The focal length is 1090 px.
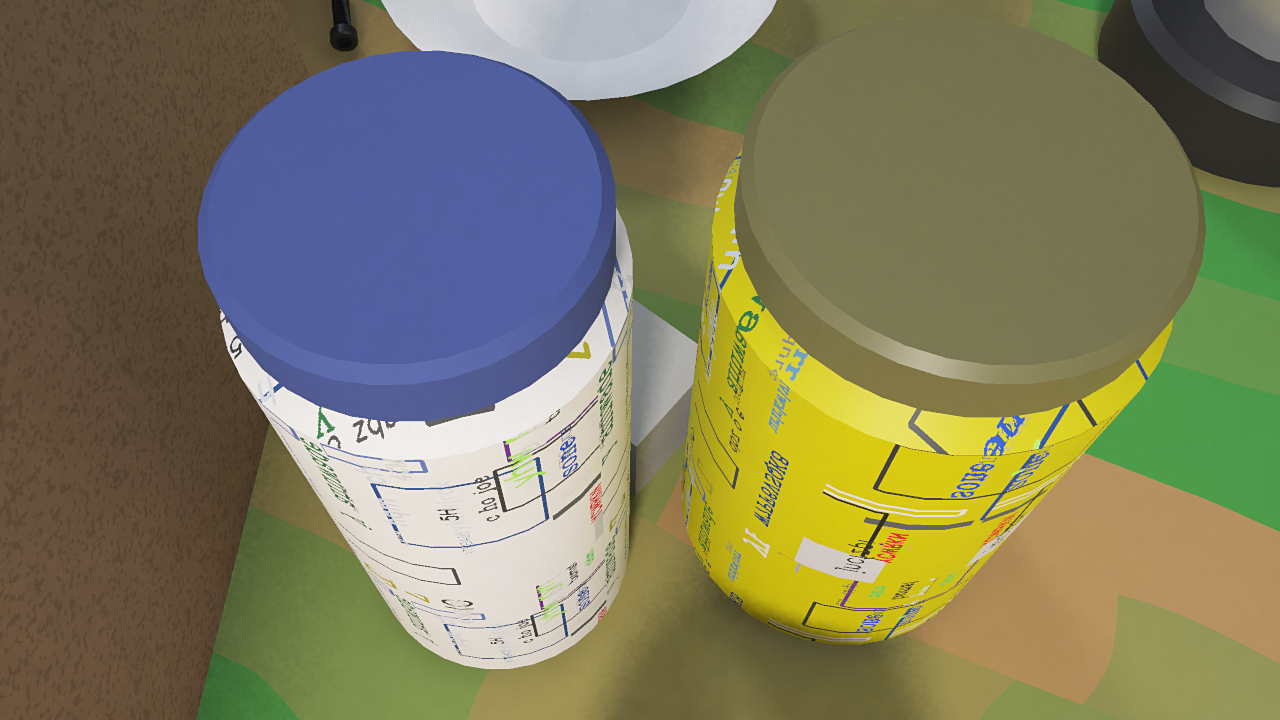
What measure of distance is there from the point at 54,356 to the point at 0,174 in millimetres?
35

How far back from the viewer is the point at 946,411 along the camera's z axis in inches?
6.53

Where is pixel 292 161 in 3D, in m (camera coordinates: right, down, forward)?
(-0.050, -0.029, 0.158)

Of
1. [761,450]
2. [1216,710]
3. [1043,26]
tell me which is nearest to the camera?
[761,450]

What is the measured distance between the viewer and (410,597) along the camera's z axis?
22.4cm

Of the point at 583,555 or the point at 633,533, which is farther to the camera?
the point at 633,533

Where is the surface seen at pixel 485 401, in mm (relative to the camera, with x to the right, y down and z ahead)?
(-22, 6, 152)

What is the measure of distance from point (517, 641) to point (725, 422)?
0.255ft

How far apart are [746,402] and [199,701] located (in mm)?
165

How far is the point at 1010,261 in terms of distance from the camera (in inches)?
6.50

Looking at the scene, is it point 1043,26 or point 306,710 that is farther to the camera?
point 1043,26

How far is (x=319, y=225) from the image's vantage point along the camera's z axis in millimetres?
152

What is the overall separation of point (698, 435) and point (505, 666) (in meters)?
0.079

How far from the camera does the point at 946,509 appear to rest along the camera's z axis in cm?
19.1

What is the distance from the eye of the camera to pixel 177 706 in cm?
25.5

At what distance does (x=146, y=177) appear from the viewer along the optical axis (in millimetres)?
225

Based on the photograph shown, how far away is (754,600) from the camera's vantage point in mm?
264

